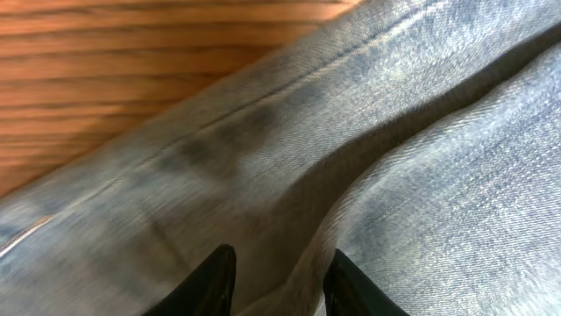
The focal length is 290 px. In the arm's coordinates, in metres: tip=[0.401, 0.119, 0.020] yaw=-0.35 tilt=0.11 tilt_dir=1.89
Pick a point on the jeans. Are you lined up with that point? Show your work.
Jeans: at (371, 148)
Going straight down, the gripper lands at: (283, 217)
Gap right in the picture ≈ 0.032 m
Gap up in the picture ≈ 0.031 m
Picture right, in the arm's axes = (cos(yaw), sin(yaw)) = (cos(-0.35), sin(-0.35)) = (0.939, -0.343)
Picture up, in the arm's axes = (-sin(yaw), cos(yaw)) = (0.343, 0.939)
Move = gap right × picture right + gap up × picture up = 0.032 × (0.939, -0.343) + 0.031 × (0.343, 0.939) = (0.041, 0.018) m
New position = tip + move = (0.401, 0.119) + (0.041, 0.018) = (0.442, 0.137) m
Length of the move = √(0.041² + 0.018²) = 0.045 m
Lined up (within 0.02 m)? 0.045 ≥ 0.02, so no
